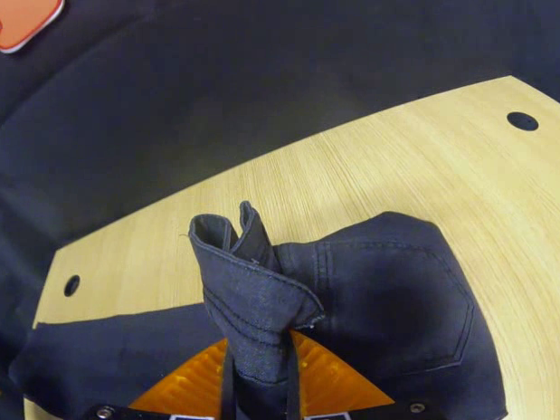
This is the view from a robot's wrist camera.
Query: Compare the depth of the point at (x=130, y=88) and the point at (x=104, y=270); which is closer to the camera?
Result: the point at (x=130, y=88)
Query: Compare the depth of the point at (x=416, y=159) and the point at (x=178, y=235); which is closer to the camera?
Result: the point at (x=416, y=159)
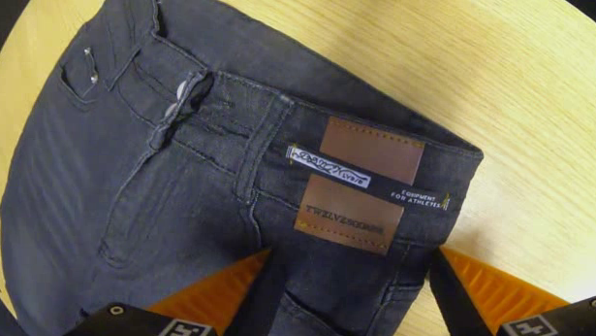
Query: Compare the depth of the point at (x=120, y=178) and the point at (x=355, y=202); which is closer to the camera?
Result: the point at (x=355, y=202)
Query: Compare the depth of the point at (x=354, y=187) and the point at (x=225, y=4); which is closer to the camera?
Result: the point at (x=354, y=187)
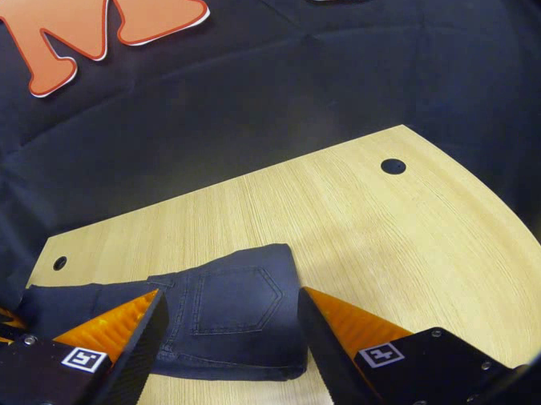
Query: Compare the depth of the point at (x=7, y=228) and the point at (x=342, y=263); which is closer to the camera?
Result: the point at (x=342, y=263)
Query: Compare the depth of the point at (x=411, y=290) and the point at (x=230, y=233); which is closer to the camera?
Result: the point at (x=411, y=290)
